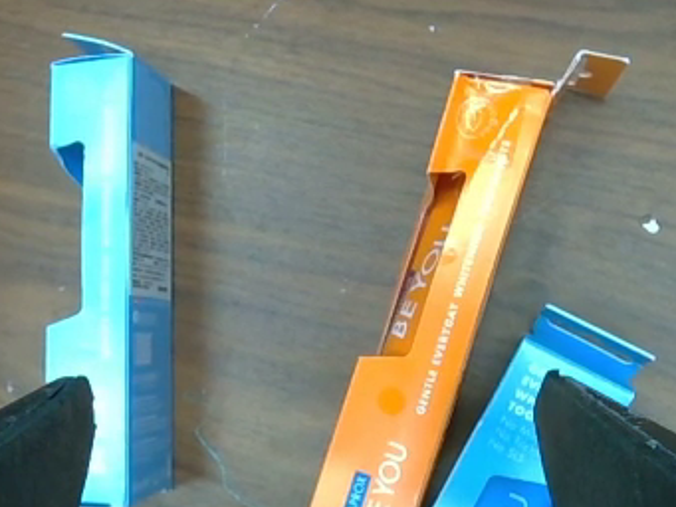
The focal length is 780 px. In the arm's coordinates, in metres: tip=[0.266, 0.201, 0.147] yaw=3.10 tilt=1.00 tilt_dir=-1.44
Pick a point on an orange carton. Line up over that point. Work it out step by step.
Orange carton: pixel (397, 406)
Spot straight below the gripper: (394, 387)
Error right in the picture ≈ 0.001 m
Error up in the picture ≈ -0.006 m
Picture right, in the arm's axes = (cos(yaw), sin(yaw)) = (cos(3.10), sin(3.10)) = (-0.999, 0.042)
Picture up, in the arm's axes = (-sin(yaw), cos(yaw)) = (-0.042, -0.999)
Move = error right × picture right + error up × picture up = 0.001 × (-0.999, 0.042) + (-0.006) × (-0.042, -0.999) = (-0.001, 0.006) m
Target = tip + move = (0.266, 0.201) + (-0.001, 0.006) = (0.265, 0.207) m
Length of the move = √((-0.001)² + 0.006²) = 0.006 m
Lined up before moving (within 0.02 m)? 0.006 < 0.02, so yes
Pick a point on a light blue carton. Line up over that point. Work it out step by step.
Light blue carton: pixel (112, 103)
Spot straight below the gripper: (394, 387)
Error right in the picture ≈ -0.097 m
Error up in the picture ≈ 0.098 m
Picture right, in the arm's axes = (cos(yaw), sin(yaw)) = (cos(3.10), sin(3.10)) = (-0.999, 0.042)
Picture up, in the arm's axes = (-sin(yaw), cos(yaw)) = (-0.042, -0.999)
Move = error right × picture right + error up × picture up = -0.097 × (-0.999, 0.042) + 0.098 × (-0.042, -0.999) = (0.093, -0.102) m
Target = tip + move = (0.266, 0.201) + (0.093, -0.102) = (0.359, 0.099) m
Length of the move = √(0.093² + (-0.102)²) = 0.138 m
Lined up before moving (within 0.02 m)? 0.138 ≥ 0.02, so no
